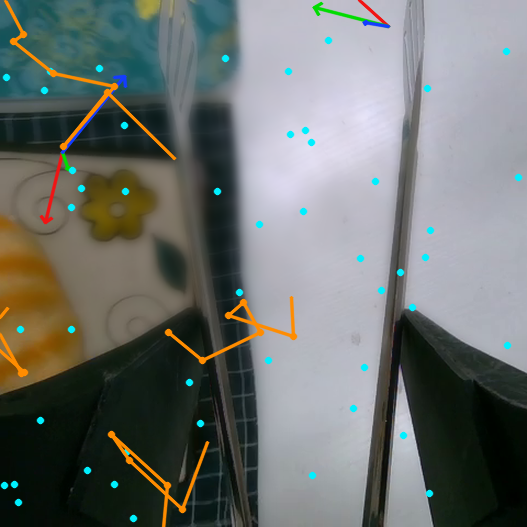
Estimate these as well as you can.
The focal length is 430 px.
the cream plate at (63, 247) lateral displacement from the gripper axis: Left: 16 cm.
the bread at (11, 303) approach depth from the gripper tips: 5 cm.
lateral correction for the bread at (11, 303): Left.
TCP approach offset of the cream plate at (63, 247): 10 cm.
